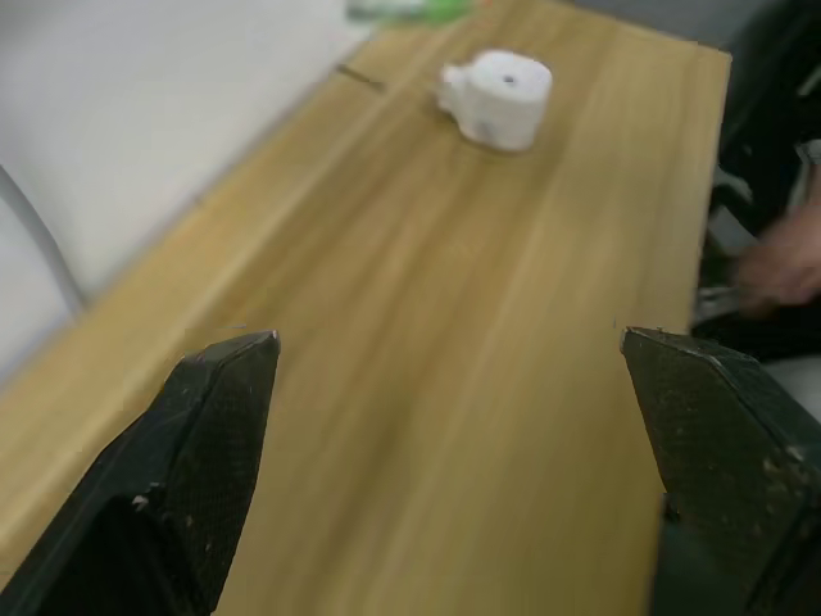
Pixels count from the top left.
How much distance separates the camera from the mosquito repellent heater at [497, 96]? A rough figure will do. 33 cm
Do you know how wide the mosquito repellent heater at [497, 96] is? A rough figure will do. 8 cm
